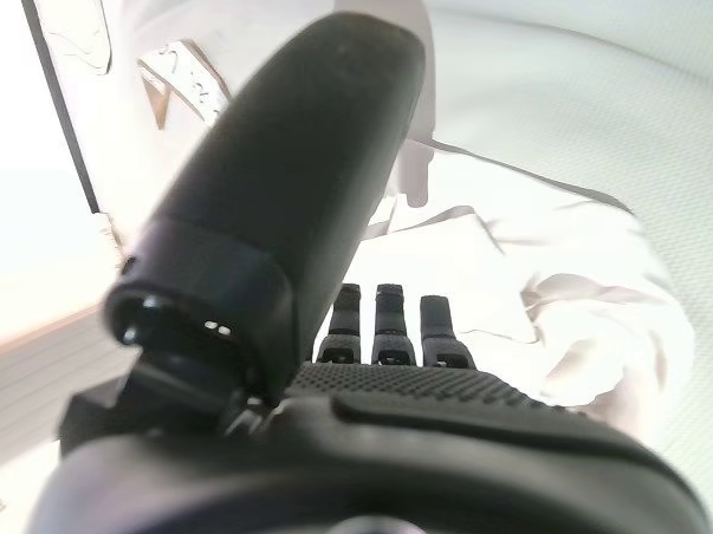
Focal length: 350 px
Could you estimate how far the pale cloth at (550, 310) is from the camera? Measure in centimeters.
29.7 cm.
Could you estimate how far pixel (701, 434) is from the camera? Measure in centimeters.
26.1 cm.
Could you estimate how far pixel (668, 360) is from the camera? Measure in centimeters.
26.0 cm.
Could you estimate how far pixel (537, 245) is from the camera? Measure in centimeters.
29.9 cm.
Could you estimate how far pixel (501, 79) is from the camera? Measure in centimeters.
30.0 cm.
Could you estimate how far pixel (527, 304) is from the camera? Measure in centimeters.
30.5 cm.
